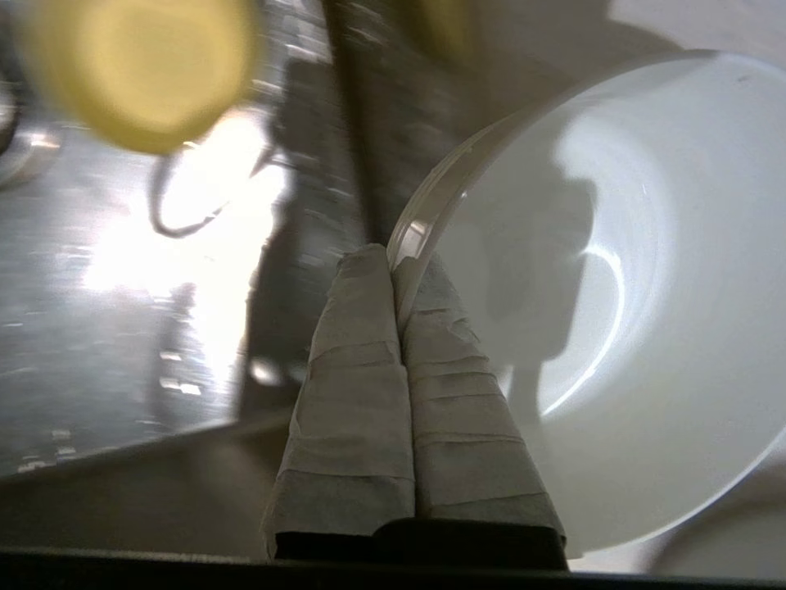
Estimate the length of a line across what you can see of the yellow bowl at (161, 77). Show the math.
Real size ≈ 13.7 cm
Endpoints: (33, 77), (253, 77)
Size in pixels = 253 - 33 = 220 px
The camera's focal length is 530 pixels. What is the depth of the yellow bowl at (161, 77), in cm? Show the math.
Depth = focal length · real size / size in pixels = 530 · 13.7 / 220 = 33.0 cm
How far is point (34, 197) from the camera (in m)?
0.35
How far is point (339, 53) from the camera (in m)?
0.35
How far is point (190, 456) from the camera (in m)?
0.40
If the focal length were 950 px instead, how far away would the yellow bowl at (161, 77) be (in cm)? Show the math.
Depth = focal length · real size / size in pixels = 950 · 13.7 / 220 = 59.2 cm
